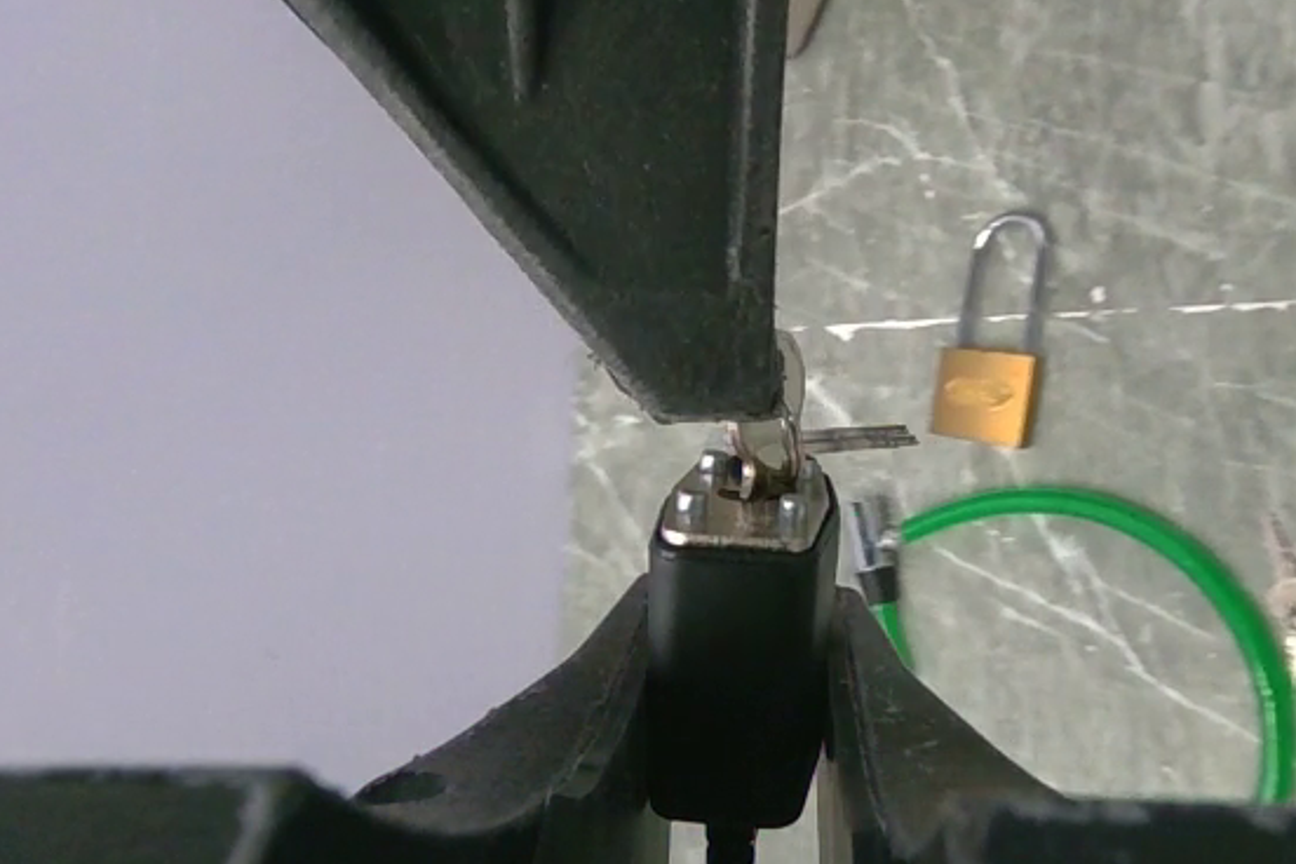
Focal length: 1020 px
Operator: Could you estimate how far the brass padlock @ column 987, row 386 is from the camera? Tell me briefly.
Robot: Maybe 501 mm.
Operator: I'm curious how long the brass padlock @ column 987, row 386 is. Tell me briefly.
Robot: 117 mm.
